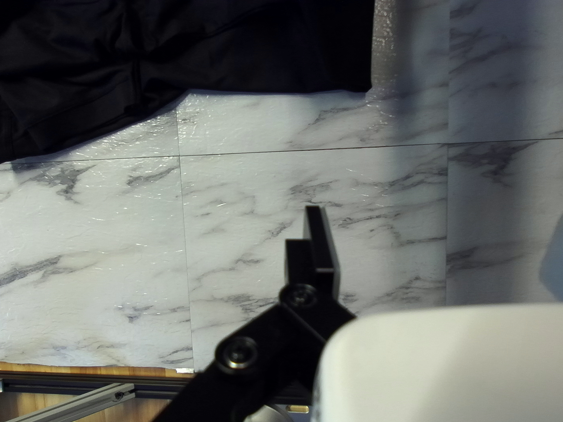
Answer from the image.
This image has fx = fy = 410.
Relative to the camera, the spot at column 137, row 198 sits at a depth of 50.1 cm.
The spot at column 39, row 202 is at a depth of 51.5 cm.
Of the two, the spot at column 398, row 353 and the spot at column 267, row 42, the one nearest the camera is the spot at column 398, row 353.
The z-distance from the camera to the spot at column 302, row 202 is 48.2 cm.
